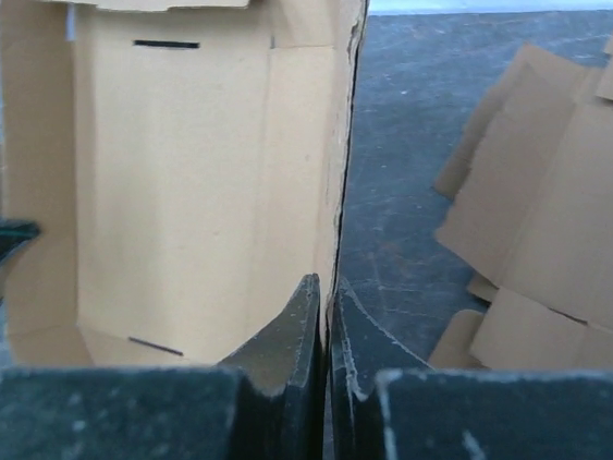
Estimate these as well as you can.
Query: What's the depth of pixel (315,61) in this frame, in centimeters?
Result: The camera is 31.8 cm from pixel (315,61).
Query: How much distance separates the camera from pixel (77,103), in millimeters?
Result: 392 mm, roughly.
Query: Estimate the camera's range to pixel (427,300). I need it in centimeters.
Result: Its depth is about 35.4 cm.
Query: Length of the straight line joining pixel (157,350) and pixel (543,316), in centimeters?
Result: Somewhere around 30.3 cm.
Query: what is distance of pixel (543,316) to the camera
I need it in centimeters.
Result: Somewhere near 29.8 cm.
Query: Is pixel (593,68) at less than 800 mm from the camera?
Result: Yes
